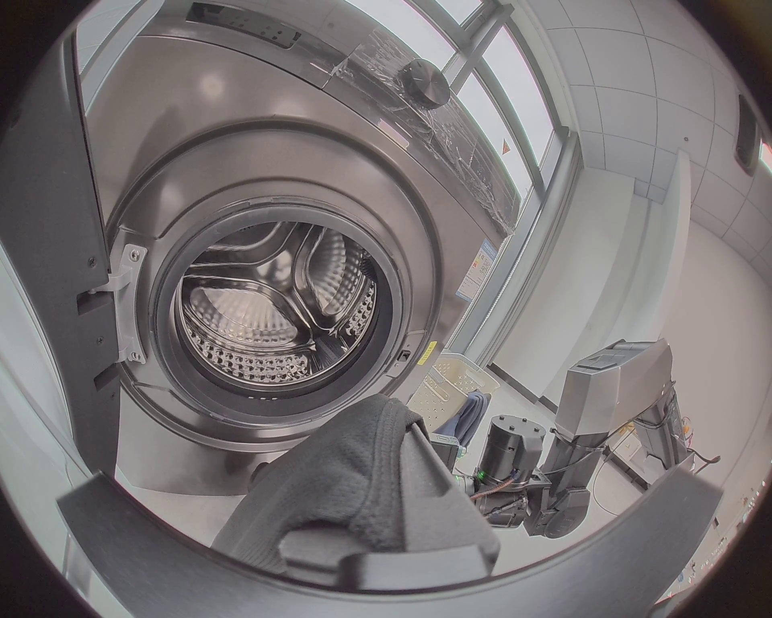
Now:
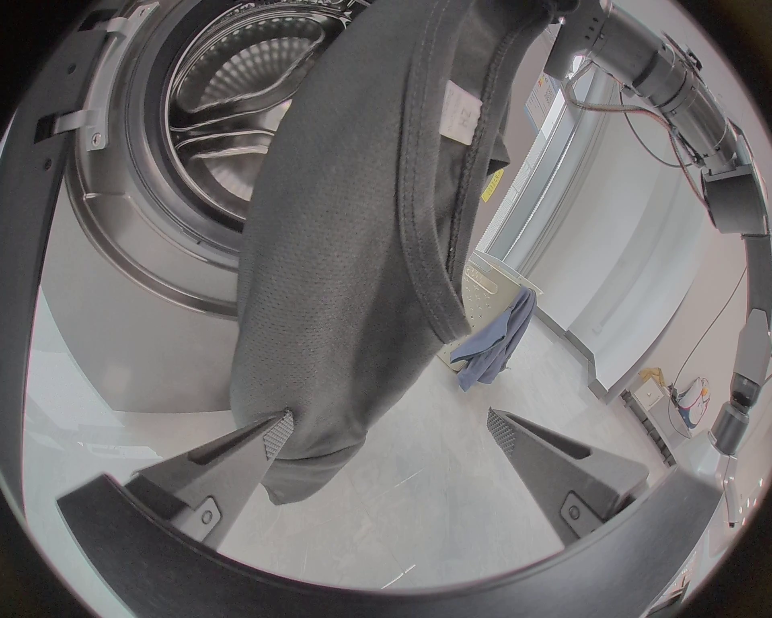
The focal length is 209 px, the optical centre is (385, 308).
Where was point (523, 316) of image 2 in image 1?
[472, 417]
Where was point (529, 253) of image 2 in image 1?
[499, 329]
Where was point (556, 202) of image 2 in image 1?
[523, 280]
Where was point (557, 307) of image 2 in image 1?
[529, 377]
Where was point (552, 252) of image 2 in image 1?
[521, 325]
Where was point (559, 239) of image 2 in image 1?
[528, 312]
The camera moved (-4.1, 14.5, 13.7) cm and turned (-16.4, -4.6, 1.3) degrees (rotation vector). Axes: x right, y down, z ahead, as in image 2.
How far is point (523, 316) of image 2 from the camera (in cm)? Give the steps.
In image 1: (472, 417)
Lens distortion: too large to triangulate
Depth by eye ≈ 50.1 cm
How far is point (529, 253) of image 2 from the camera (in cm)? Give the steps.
In image 1: (499, 329)
Lens distortion: too large to triangulate
Depth by eye ≈ 159.1 cm
